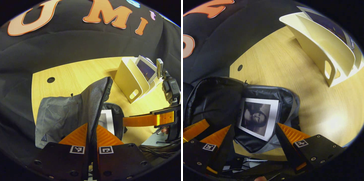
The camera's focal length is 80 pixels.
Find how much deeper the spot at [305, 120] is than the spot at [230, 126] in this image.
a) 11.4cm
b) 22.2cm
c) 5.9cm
a
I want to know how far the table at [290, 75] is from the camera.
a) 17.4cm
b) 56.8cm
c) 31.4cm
c
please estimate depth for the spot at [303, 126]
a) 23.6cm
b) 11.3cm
a
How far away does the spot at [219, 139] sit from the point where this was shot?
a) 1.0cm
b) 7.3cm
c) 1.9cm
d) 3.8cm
b
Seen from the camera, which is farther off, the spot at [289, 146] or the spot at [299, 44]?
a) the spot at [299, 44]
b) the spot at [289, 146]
a
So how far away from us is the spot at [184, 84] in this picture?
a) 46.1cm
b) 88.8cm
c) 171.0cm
a
